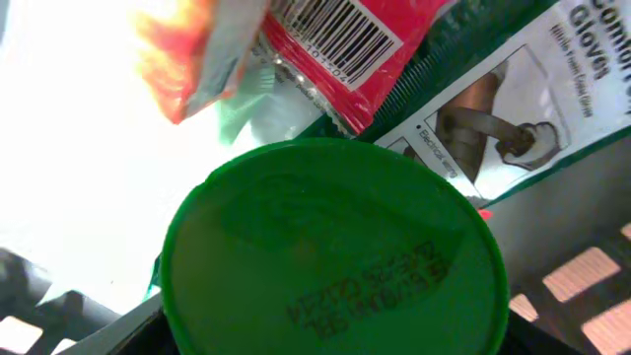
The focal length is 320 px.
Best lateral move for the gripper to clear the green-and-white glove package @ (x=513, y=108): left.
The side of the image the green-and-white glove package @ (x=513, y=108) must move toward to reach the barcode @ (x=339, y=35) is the left.
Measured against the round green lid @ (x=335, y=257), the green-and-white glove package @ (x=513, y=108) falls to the right in the image.
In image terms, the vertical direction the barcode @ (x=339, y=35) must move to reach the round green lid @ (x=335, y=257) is down.
